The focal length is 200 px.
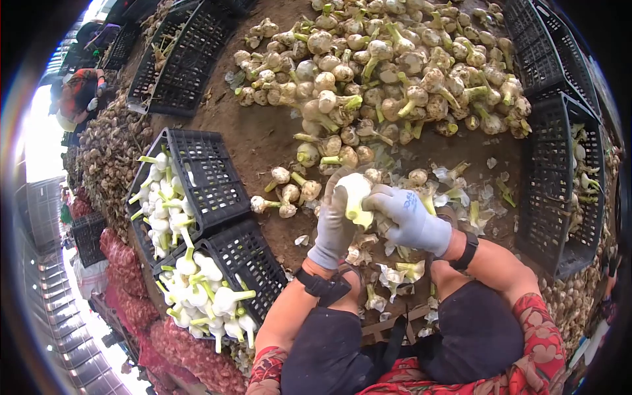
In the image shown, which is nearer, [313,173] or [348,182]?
[348,182]

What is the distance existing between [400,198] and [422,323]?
21.49 inches

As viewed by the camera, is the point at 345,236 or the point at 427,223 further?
the point at 345,236

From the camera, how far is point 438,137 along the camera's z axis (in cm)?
43.5

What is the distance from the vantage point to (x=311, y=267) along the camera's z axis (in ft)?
1.092

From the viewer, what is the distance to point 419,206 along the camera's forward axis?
272 millimetres

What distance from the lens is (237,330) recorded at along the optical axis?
433 mm

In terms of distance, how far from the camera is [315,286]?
326mm

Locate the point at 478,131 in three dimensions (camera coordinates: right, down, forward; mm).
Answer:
(417, -212, 398)

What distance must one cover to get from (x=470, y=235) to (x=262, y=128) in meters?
0.585

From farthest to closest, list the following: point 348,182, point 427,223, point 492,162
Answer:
point 492,162 > point 348,182 > point 427,223

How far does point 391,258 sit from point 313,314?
298mm

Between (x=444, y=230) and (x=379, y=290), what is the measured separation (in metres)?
0.369

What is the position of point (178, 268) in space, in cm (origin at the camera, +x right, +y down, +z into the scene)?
(-37.3, 15.0, 40.8)

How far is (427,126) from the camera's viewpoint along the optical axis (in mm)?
429

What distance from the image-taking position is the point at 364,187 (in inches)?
12.37

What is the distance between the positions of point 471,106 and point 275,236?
681 millimetres

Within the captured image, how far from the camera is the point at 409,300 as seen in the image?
54.7cm

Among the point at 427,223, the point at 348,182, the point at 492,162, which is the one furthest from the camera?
the point at 492,162

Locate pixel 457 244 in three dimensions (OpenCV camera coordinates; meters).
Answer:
(0.202, 0.052, 0.255)

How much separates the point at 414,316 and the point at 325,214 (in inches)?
19.31

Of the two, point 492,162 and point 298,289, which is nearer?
point 298,289

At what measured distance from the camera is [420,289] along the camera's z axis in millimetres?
535
